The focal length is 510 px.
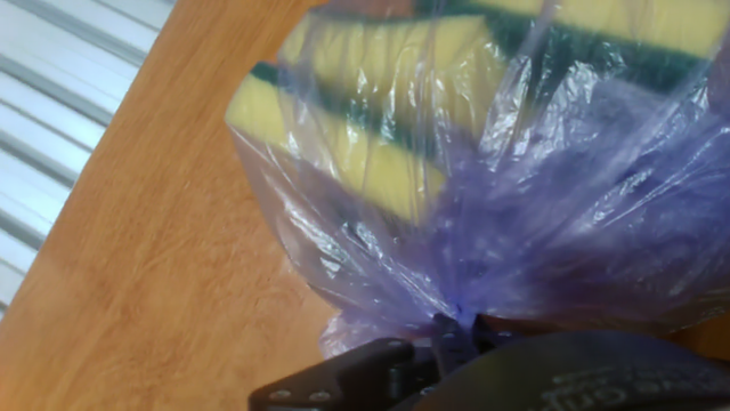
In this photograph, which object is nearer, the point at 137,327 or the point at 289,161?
the point at 289,161

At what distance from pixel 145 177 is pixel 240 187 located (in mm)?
62

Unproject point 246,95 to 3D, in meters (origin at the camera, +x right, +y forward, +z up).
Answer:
(-0.049, 0.200, 0.044)

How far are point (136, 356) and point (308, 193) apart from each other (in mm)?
192

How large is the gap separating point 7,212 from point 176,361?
14.9cm

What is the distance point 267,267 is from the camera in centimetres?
31.0

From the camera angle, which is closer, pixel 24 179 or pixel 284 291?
pixel 284 291

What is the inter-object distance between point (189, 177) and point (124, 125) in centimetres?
5.6

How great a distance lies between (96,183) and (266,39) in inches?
5.54

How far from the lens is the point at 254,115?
0.20 metres

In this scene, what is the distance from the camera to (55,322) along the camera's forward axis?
31.9 centimetres

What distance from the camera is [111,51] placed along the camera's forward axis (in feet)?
1.11

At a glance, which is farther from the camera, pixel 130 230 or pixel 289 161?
pixel 130 230

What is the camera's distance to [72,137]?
0.33 metres

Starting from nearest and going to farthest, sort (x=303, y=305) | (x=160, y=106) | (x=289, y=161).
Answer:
1. (x=289, y=161)
2. (x=303, y=305)
3. (x=160, y=106)

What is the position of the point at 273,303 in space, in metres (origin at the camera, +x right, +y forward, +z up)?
(-0.059, 0.307, -0.057)

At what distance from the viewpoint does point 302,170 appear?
193mm

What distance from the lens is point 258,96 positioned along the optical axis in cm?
19.9

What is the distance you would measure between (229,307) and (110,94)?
15.9cm

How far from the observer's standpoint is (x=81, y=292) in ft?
1.05

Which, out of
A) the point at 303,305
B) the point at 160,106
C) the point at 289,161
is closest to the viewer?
the point at 289,161

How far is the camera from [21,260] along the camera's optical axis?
32.8 cm

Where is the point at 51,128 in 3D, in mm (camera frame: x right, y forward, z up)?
(-208, 336, 51)
